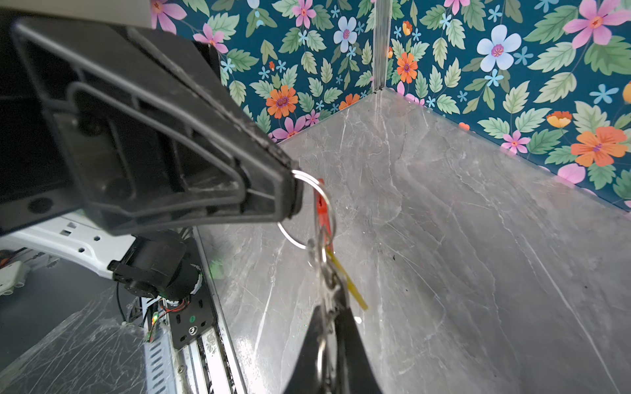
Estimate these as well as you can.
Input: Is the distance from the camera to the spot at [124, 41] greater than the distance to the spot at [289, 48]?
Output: No
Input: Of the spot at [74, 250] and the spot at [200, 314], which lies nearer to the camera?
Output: The spot at [74, 250]
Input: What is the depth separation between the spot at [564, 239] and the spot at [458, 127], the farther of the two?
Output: 23.0 centimetres
